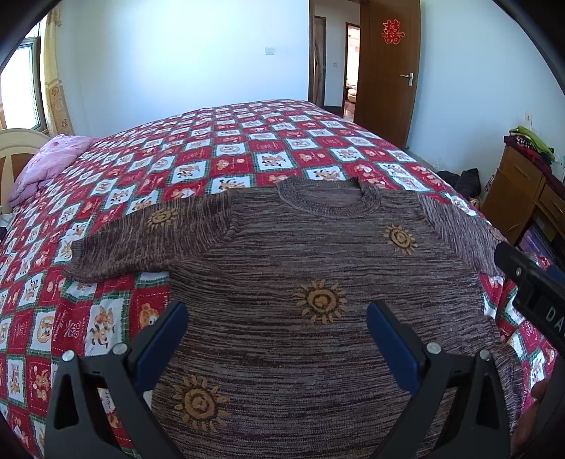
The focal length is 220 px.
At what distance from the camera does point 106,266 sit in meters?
0.242

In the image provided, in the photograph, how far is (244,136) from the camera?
59.6 cm

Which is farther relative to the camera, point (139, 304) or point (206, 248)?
point (206, 248)

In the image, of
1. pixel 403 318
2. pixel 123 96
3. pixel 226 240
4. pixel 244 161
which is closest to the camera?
pixel 403 318

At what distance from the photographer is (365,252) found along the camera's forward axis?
25.9 cm

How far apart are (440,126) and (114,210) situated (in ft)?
7.745

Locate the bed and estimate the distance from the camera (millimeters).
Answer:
(219,148), 512 millimeters

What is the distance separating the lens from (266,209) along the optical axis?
0.315m

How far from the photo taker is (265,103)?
1.047 m

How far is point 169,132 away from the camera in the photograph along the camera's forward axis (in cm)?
73.6

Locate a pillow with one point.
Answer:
[49,162]

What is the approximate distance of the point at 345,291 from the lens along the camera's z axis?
0.725 feet

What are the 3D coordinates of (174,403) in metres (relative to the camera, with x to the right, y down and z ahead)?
(-0.092, 0.146, 0.137)

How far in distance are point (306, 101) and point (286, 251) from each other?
125.9 centimetres

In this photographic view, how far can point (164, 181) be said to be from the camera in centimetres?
41.1

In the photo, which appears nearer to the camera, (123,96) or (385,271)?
(385,271)

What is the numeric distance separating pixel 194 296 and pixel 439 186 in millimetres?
526

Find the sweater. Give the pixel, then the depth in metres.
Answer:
(318, 275), 0.236 metres

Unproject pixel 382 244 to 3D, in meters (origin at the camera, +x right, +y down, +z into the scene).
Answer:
(0.144, 0.004, 0.269)

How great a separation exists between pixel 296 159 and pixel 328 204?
18.9 centimetres
